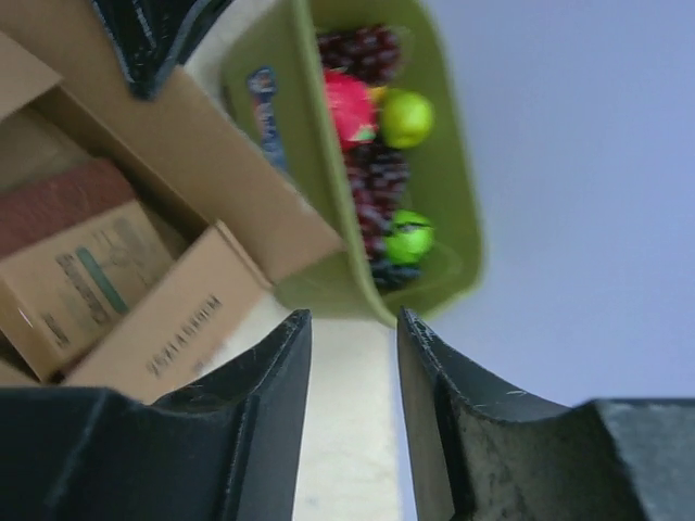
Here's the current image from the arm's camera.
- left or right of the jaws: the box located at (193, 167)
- left
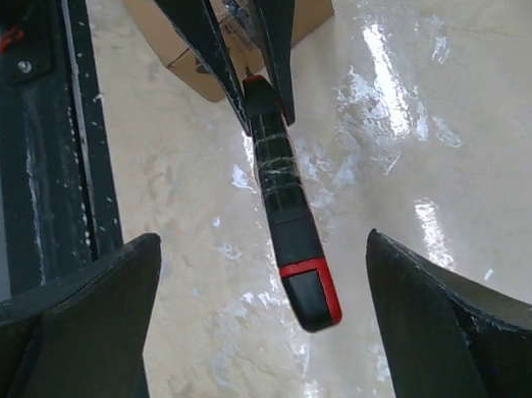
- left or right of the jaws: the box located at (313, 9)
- right
